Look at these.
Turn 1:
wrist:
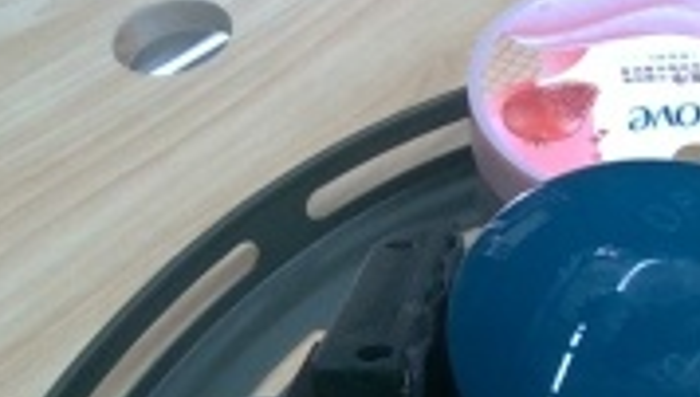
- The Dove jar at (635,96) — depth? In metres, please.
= 0.234
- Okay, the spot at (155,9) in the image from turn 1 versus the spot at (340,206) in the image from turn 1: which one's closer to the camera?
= spot at (340,206) in the image from turn 1
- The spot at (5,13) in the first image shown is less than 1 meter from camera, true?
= Yes
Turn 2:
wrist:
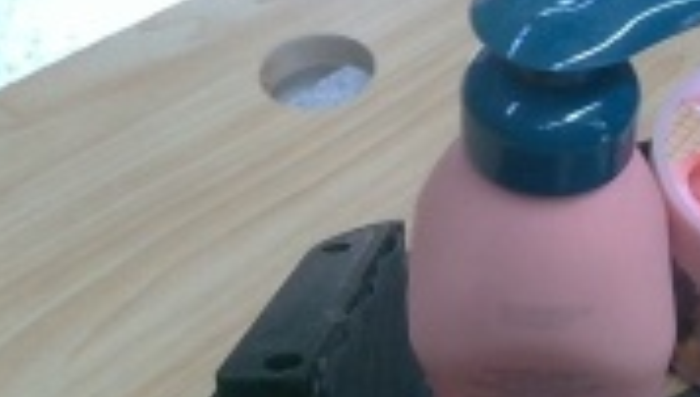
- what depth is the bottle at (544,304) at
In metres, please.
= 0.186
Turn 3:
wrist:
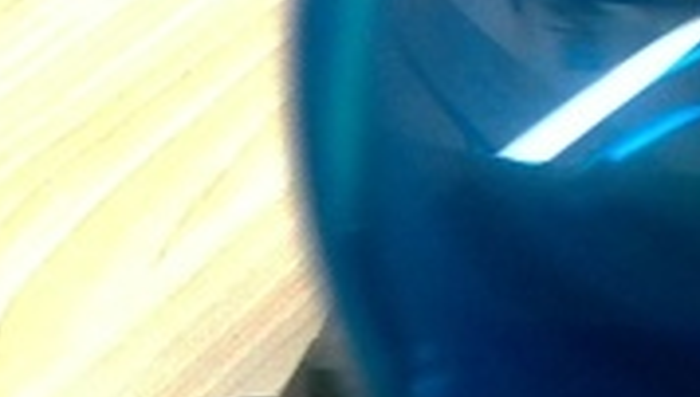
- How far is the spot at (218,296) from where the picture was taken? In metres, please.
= 0.206
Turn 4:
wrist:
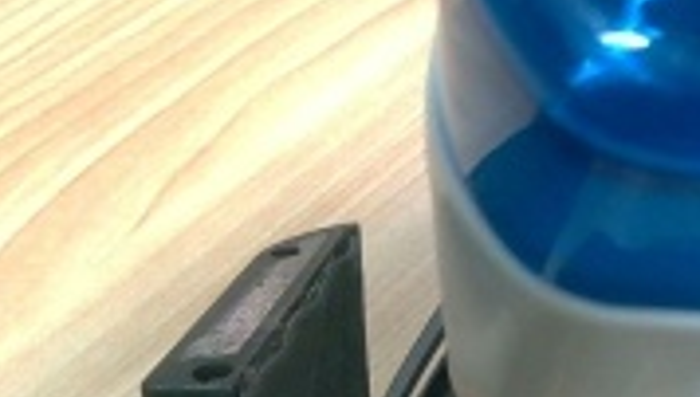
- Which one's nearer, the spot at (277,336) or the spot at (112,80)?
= spot at (277,336)
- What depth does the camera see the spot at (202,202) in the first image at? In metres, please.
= 0.331
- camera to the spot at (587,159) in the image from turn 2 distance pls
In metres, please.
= 0.171
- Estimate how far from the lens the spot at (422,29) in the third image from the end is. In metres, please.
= 0.403
